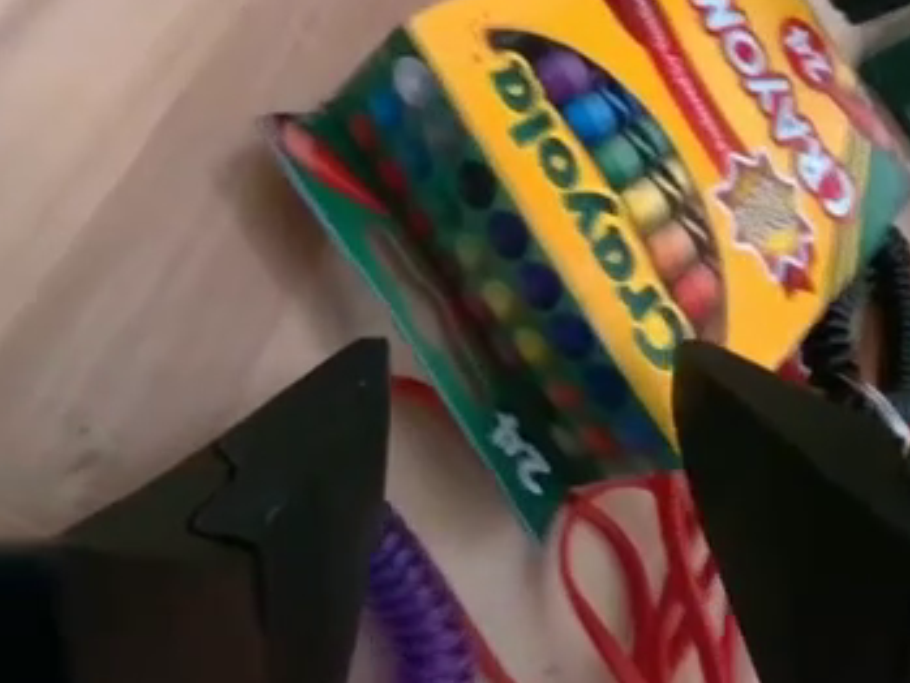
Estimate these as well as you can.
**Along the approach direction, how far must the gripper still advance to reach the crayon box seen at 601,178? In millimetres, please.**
approximately 18 mm

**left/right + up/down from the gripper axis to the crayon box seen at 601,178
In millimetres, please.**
right by 10 mm, up by 22 mm

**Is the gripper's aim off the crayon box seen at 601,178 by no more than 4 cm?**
yes

